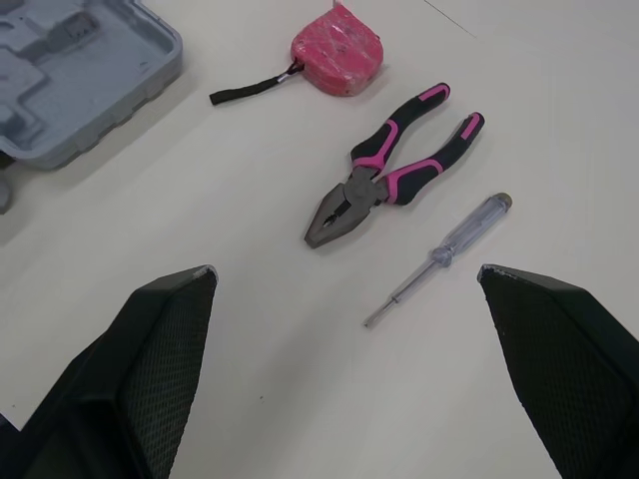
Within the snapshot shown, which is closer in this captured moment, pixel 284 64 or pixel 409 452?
pixel 409 452

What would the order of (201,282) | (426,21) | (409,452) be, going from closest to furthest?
(201,282) < (409,452) < (426,21)

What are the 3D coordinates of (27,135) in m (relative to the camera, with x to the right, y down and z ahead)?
(-0.161, -0.060, 0.214)

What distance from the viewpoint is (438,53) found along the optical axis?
0.986 ft

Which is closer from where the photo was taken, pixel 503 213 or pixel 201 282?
pixel 201 282

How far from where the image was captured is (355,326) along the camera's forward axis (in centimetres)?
22.2

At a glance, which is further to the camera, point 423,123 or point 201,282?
point 423,123

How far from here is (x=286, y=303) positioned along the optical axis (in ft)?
0.723

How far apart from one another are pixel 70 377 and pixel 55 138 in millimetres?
211

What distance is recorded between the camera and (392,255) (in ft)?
0.784

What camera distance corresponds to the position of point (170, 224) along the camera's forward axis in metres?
0.224

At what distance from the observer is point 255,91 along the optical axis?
0.845 feet

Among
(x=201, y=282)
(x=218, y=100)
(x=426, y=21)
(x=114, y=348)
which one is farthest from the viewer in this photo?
(x=426, y=21)

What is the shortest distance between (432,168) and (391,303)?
3.52 inches

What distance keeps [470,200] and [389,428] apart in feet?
0.501

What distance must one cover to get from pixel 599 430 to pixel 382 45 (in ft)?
0.965

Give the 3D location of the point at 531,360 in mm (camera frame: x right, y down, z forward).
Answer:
(44, 24, 80)

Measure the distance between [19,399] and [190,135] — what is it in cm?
16.5

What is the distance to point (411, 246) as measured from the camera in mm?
243

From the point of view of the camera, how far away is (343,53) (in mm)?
262

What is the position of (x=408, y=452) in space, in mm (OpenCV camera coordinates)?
(48, 110, 204)

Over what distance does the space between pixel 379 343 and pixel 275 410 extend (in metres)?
0.068

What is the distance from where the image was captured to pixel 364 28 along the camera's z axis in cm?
27.2
